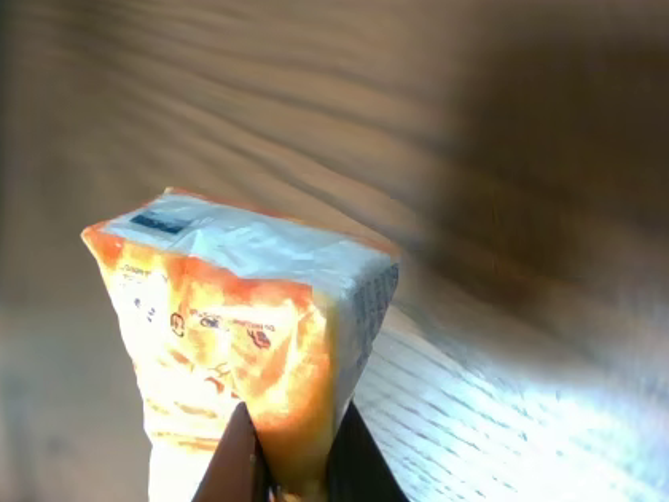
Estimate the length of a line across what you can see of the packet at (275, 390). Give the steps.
Real span ≈ 5.6 cm
Endpoints: (229, 206), (301, 492)
Apparent span = √((301 - 229)² + (492 - 206)²) = 295 px
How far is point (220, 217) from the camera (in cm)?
10.4
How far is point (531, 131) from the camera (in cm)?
12.6
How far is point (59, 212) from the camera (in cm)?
33.4
